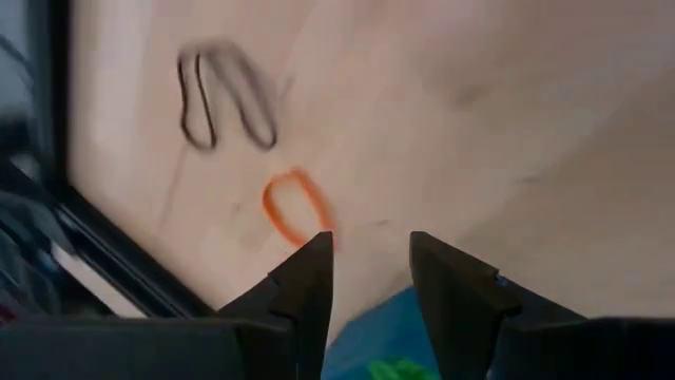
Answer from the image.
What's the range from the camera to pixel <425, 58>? roughly 0.165 m
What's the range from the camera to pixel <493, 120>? roughly 0.164 m
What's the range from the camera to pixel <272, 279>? roughly 0.072 m
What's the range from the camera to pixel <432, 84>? roughly 0.169 m
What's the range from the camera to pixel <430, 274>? roughly 0.088 m
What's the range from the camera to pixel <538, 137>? roughly 0.159 m
